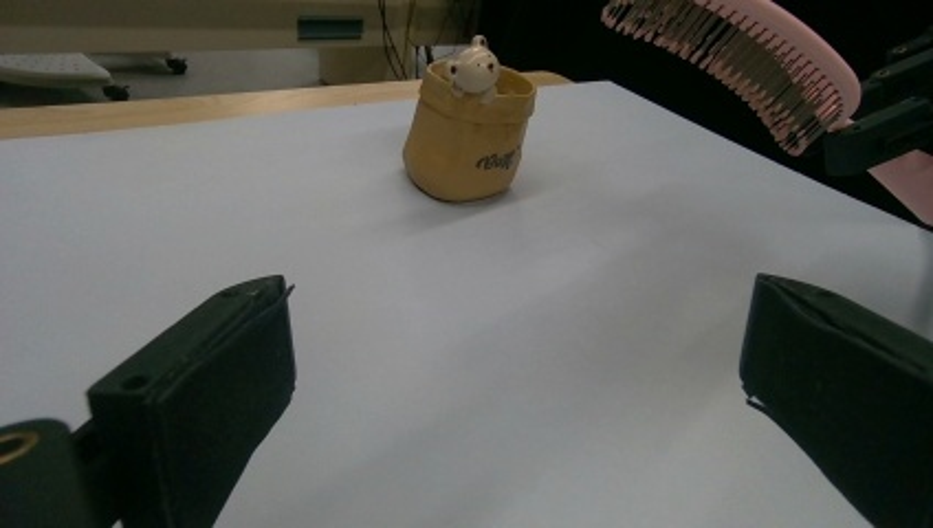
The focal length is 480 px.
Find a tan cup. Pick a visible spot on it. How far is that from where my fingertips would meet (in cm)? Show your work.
Where the fingertips would meet: at (507, 295), depth ≈ 11.4 cm
Tan cup: at (460, 152), depth ≈ 30.9 cm
Ahead = object depth - fingertip depth = 30.9 - 11.4 = 19.5 cm
Right of the fingertips ≈ -1.4 cm
Down from the fingertips ≈ -8.0 cm
Total distance = sqrt(ahead^2 + right^2 + down^2) = sqrt(19.5^2 + (-1.4)^2 + (-8.0)^2) = 21.1 cm
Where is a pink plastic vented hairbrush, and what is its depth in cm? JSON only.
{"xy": [740, 38], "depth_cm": 19.8}
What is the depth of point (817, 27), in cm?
100.1
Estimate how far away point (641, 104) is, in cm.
61.6
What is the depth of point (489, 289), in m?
0.272
